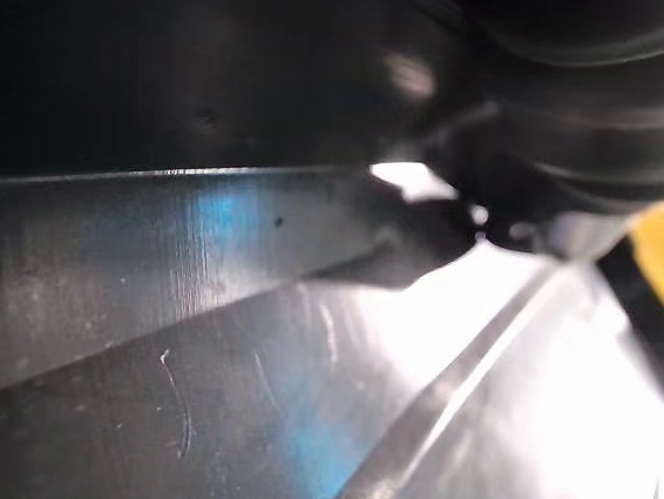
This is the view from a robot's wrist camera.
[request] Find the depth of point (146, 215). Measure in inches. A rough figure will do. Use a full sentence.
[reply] The range from the camera to point (146, 215) is 3 inches.
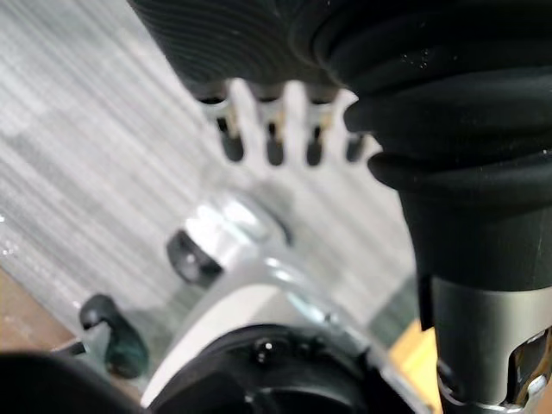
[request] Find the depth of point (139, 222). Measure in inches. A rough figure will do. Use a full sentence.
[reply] The range from the camera to point (139, 222) is 22 inches.
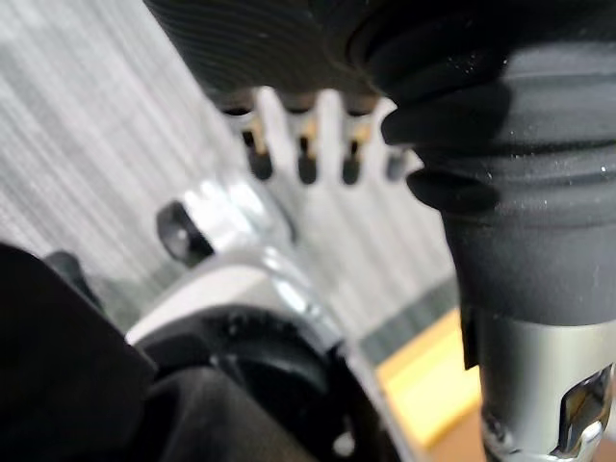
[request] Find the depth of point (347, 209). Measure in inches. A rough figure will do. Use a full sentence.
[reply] The range from the camera to point (347, 209) is 25 inches.
